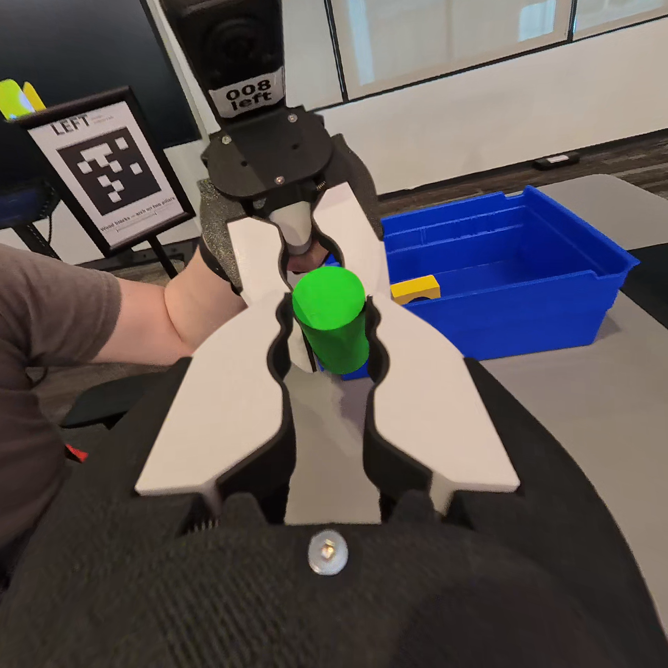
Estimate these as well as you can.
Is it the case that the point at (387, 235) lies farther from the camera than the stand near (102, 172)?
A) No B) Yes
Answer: A) No
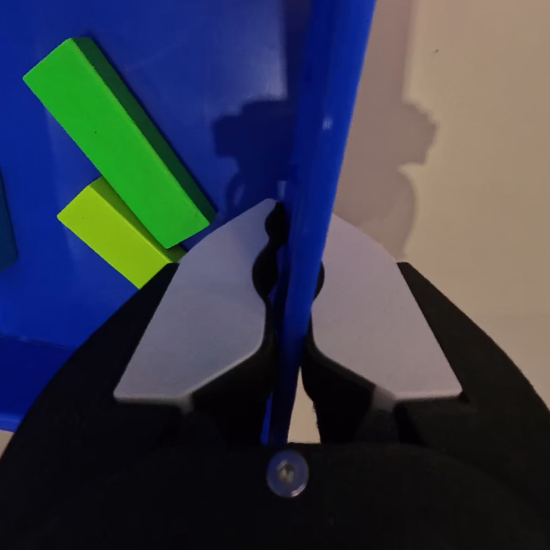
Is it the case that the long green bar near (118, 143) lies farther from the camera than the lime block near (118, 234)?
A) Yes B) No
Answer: B) No
